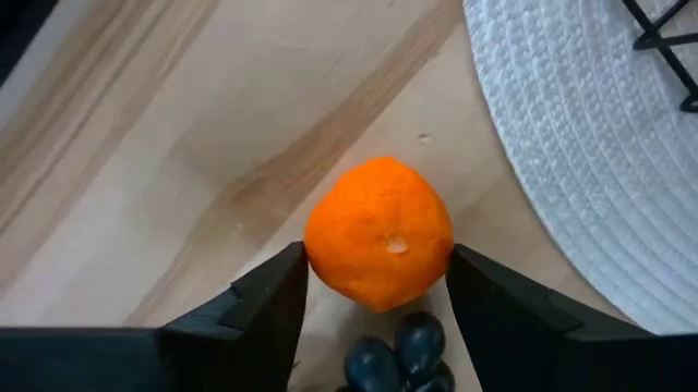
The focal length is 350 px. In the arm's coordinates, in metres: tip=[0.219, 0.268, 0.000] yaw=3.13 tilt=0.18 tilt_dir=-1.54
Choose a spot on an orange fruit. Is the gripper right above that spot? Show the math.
Orange fruit: at (380, 231)
Going straight down, the gripper lands at: (384, 260)
Gap right in the image ≈ -0.002 m
Gap up in the image ≈ 0.012 m
Image right, in the arm's axes = (cos(yaw), sin(yaw)) = (cos(3.13), sin(3.13)) = (-1.000, 0.012)
Image up, in the arm's axes = (-sin(yaw), cos(yaw)) = (-0.012, -1.000)
Move = gap right · image right + gap up · image up = -0.002 · (-1.000, 0.012) + 0.012 · (-0.012, -1.000) = (0.002, -0.012) m
Goal = tip + move = (0.219, 0.268) + (0.002, -0.012) = (0.221, 0.256) m
Distance to move = √(0.002² + (-0.012)²) = 0.012 m
Lined up (within 0.02 m)? 0.012 < 0.02, so yes
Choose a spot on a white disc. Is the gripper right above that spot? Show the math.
White disc: at (577, 163)
Going straight down, the gripper lands at: (384, 260)
Gap right in the image ≈ 0.064 m
Gap up in the image ≈ 0.029 m
Image right, in the arm's axes = (cos(yaw), sin(yaw)) = (cos(3.13), sin(3.13)) = (-1.000, 0.012)
Image up, in the arm's axes = (-sin(yaw), cos(yaw)) = (-0.012, -1.000)
Move = gap right · image right + gap up · image up = 0.064 · (-1.000, 0.012) + 0.029 · (-0.012, -1.000) = (-0.064, -0.028) m
Goal = tip + move = (0.219, 0.268) + (-0.064, -0.028) = (0.155, 0.240) m
Distance to move = √((-0.064)² + (-0.028)²) = 0.070 m
Lined up (within 0.02 m)? 0.070 ≥ 0.02, so no
